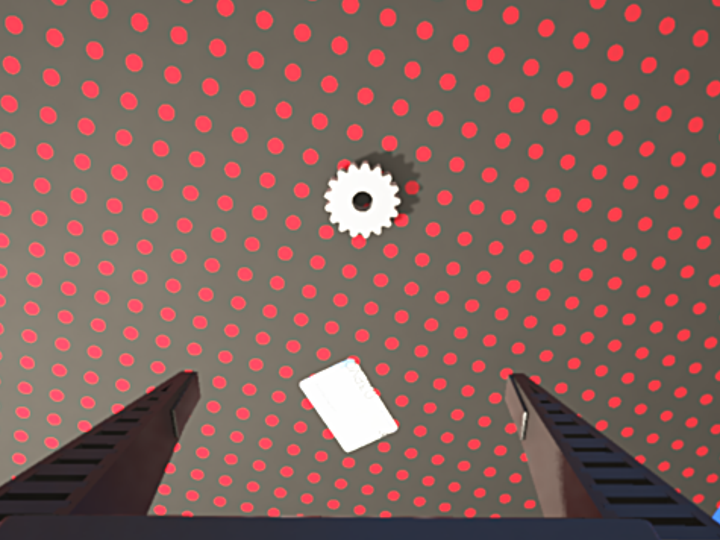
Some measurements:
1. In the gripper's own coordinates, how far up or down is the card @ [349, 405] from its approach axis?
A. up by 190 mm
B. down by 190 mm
B
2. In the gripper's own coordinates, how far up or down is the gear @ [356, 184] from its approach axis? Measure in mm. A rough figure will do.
Up by 16 mm
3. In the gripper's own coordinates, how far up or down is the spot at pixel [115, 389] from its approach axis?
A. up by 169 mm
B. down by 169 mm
B
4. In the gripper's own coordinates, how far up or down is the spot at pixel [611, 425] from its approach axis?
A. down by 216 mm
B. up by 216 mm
A
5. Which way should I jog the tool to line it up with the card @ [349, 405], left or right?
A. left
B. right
A
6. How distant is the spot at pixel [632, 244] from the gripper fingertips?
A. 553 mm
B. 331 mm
B
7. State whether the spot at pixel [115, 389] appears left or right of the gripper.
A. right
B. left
B
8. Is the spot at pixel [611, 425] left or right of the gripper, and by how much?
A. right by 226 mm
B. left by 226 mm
A
